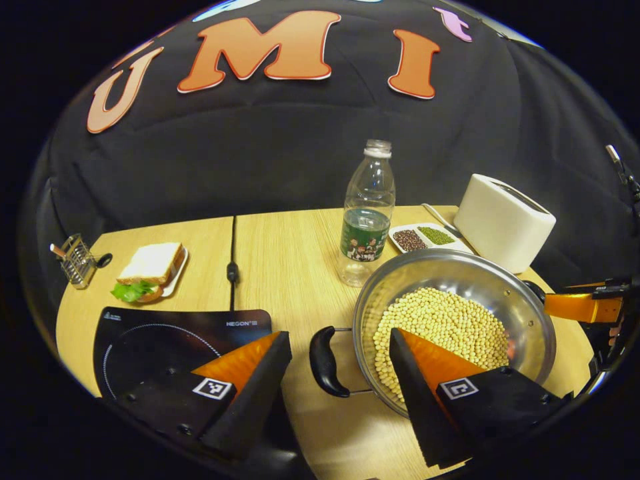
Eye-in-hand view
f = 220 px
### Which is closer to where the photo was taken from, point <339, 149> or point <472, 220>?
point <472, 220>

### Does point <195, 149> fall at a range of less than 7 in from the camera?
No.

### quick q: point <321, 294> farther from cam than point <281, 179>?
No.

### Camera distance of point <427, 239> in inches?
15.9

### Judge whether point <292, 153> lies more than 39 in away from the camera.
No.

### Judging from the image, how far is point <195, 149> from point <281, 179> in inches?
9.3

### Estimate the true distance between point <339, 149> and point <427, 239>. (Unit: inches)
12.1

